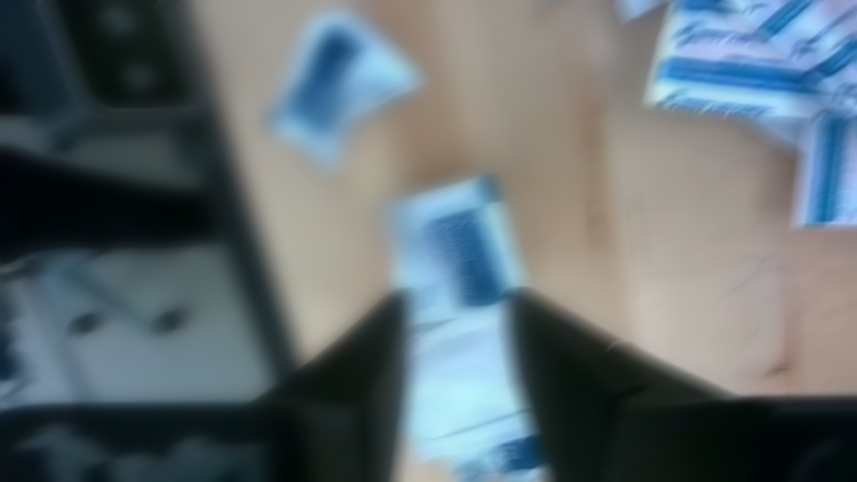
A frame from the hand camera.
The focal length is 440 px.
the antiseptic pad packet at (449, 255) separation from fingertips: 49 mm
